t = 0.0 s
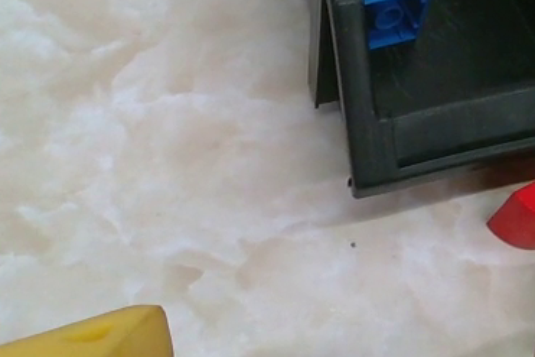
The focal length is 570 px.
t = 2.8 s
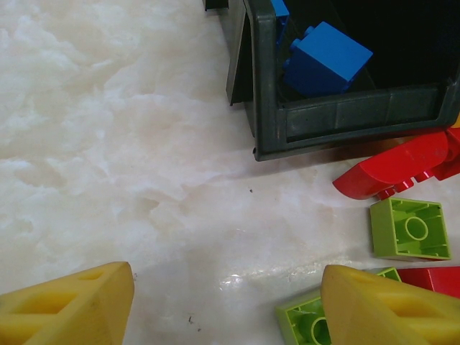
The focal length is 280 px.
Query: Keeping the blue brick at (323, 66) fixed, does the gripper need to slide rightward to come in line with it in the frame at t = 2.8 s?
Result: Yes.
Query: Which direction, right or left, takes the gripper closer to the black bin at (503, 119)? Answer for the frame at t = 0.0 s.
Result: Right.
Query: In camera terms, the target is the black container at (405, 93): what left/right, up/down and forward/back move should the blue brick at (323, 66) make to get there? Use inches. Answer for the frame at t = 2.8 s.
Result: 1.5 in right, 0.8 in down and 0.7 in back.
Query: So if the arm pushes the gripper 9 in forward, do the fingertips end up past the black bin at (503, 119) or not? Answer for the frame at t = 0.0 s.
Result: Yes.
